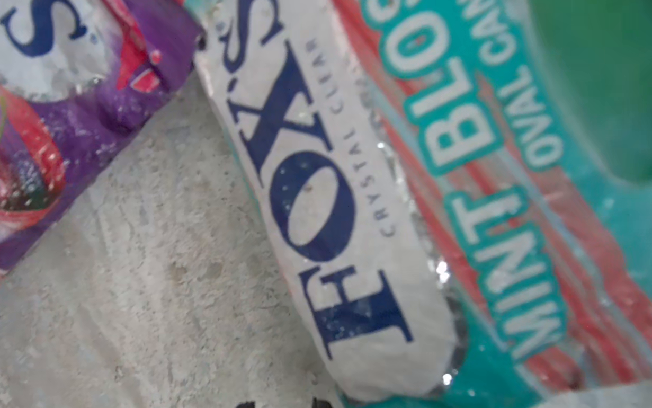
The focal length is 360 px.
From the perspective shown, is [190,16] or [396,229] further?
[190,16]

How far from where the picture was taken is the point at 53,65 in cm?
8.6

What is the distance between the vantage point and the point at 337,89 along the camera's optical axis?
69 mm

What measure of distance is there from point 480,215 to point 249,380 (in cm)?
8.4

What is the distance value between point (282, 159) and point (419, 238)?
0.101 ft

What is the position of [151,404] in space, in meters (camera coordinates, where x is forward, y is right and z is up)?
(0.113, -0.060, -0.064)

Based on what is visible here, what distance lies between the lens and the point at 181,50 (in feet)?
0.300

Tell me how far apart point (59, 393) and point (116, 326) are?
0.036 metres

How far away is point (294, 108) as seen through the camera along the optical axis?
0.238ft

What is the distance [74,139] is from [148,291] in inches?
1.98

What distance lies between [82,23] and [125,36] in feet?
0.037

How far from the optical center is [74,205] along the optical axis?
11.5 cm

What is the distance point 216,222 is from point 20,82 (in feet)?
0.203

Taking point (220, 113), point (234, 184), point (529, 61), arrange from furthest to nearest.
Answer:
point (234, 184), point (220, 113), point (529, 61)

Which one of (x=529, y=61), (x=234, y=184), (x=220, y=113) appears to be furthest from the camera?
(x=234, y=184)

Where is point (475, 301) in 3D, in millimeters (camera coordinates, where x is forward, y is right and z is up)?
(67, 26, -17)

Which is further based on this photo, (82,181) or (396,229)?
(82,181)

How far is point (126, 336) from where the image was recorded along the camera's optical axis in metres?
0.114

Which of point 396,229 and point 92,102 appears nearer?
point 396,229

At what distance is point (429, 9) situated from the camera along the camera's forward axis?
0.213ft

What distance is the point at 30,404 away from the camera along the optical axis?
0.119 meters

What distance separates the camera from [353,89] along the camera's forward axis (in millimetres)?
68

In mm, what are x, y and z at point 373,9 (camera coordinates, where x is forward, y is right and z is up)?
(67, 8, 32)
